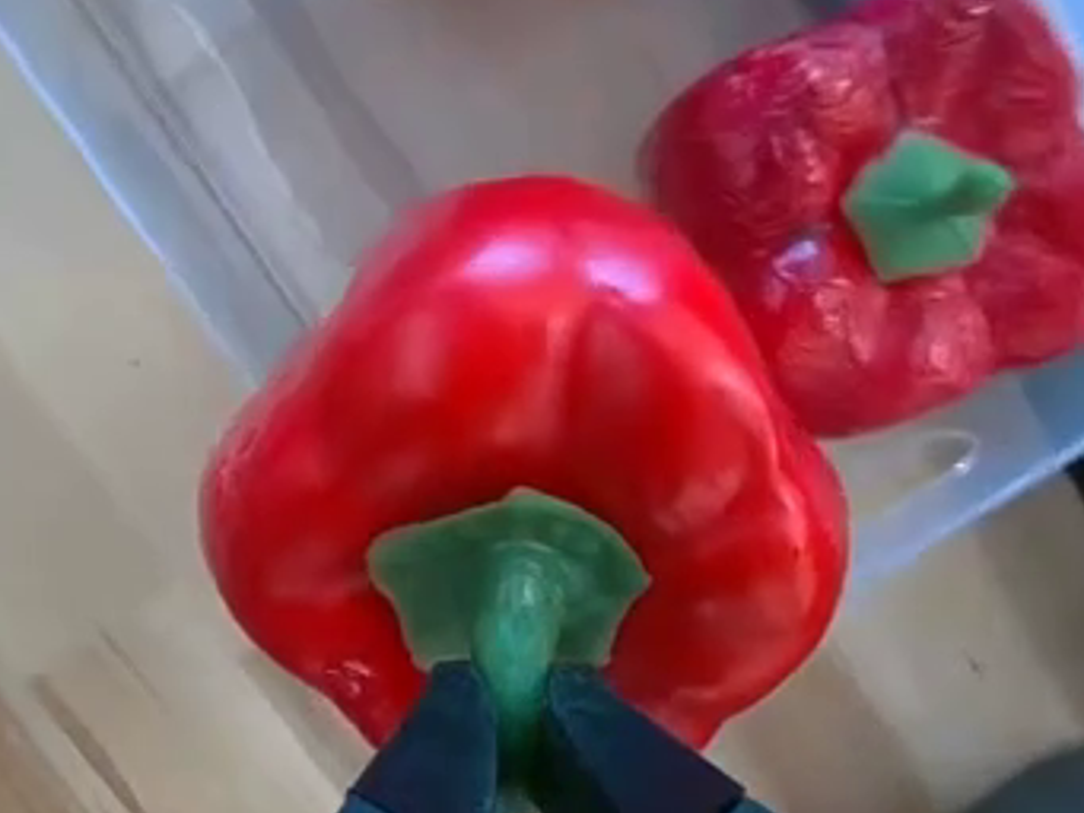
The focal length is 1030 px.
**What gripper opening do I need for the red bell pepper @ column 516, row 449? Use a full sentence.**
The red bell pepper @ column 516, row 449 measures 0.068 m across.

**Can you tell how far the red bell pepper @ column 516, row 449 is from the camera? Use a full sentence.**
The depth of the red bell pepper @ column 516, row 449 is 0.114 m.

